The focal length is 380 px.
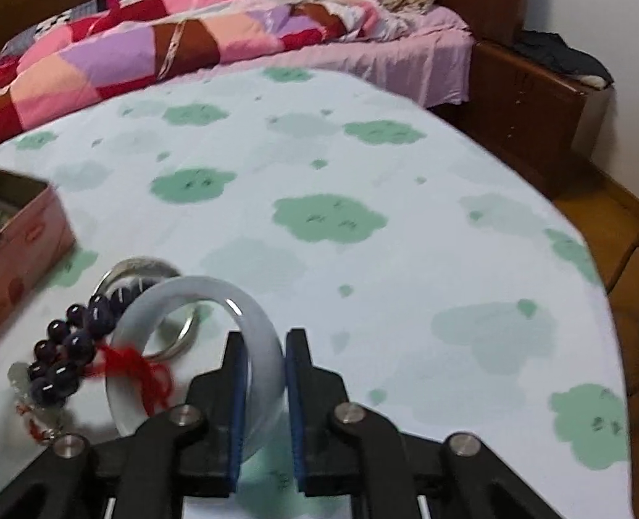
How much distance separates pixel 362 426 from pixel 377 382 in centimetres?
8.7

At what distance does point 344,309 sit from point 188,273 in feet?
0.291

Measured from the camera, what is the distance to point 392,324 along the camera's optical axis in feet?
0.590

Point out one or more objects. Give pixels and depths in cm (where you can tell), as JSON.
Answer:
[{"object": "silver bangle", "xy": [144, 269]}, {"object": "white jade bangle", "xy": [205, 292]}, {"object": "red string", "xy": [141, 371]}, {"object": "purple bead bracelet", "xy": [76, 337]}, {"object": "table", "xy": [335, 170], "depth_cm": 27.0}]

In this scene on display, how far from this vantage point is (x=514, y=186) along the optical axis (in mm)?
257

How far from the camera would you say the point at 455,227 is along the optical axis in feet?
0.742

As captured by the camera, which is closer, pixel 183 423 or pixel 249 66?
pixel 183 423

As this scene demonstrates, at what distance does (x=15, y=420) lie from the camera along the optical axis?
4.99 inches

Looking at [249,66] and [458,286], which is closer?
[458,286]

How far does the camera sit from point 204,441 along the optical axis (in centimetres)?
7.1

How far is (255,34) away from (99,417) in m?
1.075

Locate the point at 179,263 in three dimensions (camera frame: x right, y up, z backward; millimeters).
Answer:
(-80, -3, -208)

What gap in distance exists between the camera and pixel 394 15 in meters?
1.149

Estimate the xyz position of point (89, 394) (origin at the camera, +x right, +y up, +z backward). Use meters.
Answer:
(-0.105, -0.066, -0.146)

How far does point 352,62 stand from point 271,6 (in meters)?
0.338

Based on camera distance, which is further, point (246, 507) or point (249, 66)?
point (249, 66)

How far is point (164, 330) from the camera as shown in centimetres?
17.3

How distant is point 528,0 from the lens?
118.6 cm
